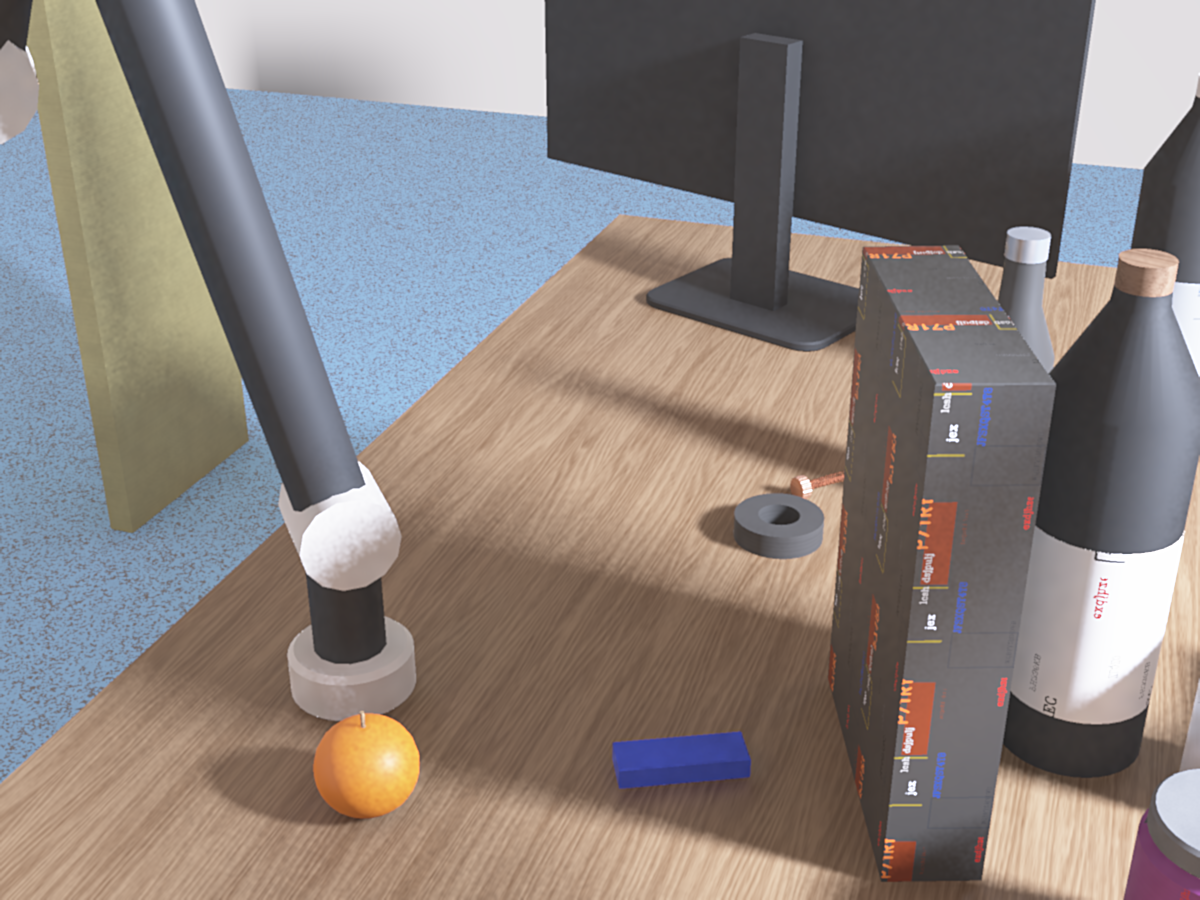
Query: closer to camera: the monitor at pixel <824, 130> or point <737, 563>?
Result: point <737, 563>
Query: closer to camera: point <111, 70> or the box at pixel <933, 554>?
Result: box at pixel <933, 554>
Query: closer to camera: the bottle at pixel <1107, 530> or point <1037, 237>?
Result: bottle at pixel <1107, 530>
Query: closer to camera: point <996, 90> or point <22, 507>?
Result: point <996, 90>
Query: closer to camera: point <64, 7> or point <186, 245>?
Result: point <64, 7>
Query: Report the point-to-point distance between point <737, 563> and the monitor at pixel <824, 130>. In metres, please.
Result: 0.53
